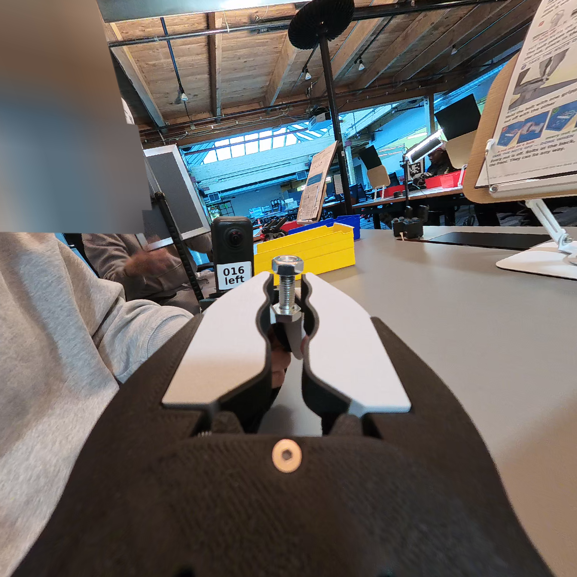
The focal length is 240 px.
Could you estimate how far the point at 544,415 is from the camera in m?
0.186

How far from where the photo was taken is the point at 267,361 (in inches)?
3.00

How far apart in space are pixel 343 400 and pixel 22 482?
0.280 metres

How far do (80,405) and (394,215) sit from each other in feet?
11.019

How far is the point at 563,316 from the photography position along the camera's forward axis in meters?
0.283

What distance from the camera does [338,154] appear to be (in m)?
1.668

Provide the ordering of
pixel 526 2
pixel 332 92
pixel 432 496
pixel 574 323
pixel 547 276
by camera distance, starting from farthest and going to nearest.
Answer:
pixel 526 2 → pixel 332 92 → pixel 547 276 → pixel 574 323 → pixel 432 496

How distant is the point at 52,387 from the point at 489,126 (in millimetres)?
723

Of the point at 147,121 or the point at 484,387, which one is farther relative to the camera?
the point at 147,121

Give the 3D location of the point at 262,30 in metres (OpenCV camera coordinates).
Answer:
(-0.353, -3.463, 3.253)

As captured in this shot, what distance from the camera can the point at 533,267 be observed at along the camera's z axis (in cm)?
39.9

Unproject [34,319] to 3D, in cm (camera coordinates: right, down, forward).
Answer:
(-27.7, 3.4, 26.4)

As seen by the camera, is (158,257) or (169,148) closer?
(169,148)

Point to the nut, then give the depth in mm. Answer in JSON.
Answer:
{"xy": [285, 312], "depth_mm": 150}

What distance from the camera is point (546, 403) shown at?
0.638 feet

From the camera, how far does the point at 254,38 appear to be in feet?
11.939

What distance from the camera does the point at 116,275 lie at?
0.997 meters

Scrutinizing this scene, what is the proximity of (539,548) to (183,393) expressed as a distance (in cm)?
20.1
